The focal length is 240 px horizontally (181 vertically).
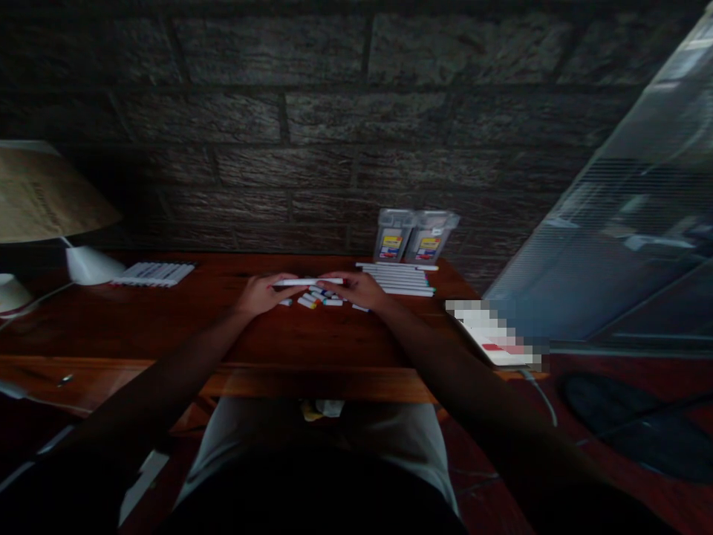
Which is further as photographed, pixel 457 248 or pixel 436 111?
pixel 457 248

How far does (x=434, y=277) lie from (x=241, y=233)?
0.501m

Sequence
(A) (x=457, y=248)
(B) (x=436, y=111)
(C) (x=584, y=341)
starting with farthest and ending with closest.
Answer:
(C) (x=584, y=341)
(A) (x=457, y=248)
(B) (x=436, y=111)

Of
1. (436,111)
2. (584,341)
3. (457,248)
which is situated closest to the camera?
(436,111)

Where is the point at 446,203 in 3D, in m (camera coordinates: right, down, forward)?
(0.203, -0.197, 0.589)

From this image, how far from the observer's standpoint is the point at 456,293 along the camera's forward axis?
527 millimetres

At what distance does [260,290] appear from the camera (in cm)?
37.0

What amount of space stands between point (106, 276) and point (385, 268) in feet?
2.039

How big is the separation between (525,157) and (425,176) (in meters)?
0.192

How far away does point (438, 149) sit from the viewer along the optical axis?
50.3 cm

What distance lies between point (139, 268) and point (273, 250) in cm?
31.4

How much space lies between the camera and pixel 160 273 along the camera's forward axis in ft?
1.533

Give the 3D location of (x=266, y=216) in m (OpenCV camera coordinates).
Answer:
(-0.226, -0.172, 0.567)

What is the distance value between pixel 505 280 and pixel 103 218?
1633 mm

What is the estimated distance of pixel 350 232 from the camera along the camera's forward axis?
2.026 ft

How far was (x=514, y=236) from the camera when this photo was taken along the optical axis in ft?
2.197

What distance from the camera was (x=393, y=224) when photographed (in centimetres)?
53.2

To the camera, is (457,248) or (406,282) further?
(457,248)

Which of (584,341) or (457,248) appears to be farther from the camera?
(584,341)

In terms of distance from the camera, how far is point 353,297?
400mm

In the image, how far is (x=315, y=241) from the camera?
62.7 centimetres

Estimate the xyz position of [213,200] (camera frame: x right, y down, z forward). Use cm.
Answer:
(-34.1, -21.1, 52.1)

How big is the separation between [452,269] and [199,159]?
0.658 m
